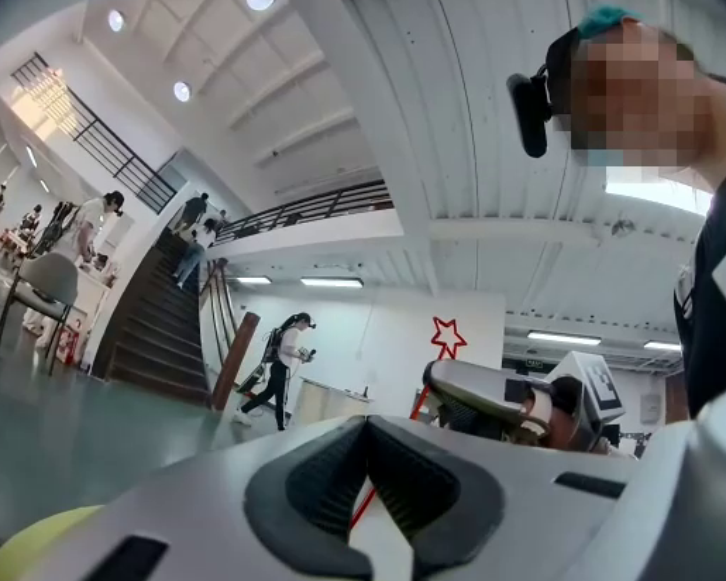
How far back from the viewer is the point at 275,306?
4247mm

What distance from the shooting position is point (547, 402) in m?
0.116

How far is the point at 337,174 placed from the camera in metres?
5.767

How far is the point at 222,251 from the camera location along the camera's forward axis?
407.4 cm

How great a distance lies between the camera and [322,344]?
10.865 feet

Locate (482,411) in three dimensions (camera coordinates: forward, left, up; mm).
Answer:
(129, -89, -87)

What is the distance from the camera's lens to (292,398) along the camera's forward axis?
2.992 meters

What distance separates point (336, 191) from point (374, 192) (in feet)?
2.317

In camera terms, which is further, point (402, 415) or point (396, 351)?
point (396, 351)

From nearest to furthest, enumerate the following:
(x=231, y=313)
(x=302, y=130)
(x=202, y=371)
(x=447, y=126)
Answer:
1. (x=447, y=126)
2. (x=202, y=371)
3. (x=231, y=313)
4. (x=302, y=130)

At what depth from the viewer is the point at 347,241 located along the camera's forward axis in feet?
8.079

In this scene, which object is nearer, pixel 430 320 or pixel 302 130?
pixel 430 320

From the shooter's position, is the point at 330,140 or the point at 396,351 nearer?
the point at 396,351

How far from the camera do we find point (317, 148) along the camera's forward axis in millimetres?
5254

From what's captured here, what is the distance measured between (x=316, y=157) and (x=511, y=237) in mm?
5613

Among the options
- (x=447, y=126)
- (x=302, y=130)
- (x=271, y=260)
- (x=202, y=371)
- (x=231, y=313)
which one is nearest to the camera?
(x=447, y=126)

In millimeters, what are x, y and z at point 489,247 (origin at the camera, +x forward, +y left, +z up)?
(2119, -1372, 491)

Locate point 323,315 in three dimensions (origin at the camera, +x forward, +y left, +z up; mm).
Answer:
(3623, 685, -422)

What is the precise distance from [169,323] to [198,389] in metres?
1.086

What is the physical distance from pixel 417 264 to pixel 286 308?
2670mm

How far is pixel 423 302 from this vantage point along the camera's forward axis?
303.3 cm

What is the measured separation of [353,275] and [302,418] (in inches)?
90.50

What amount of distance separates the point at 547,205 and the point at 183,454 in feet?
11.263
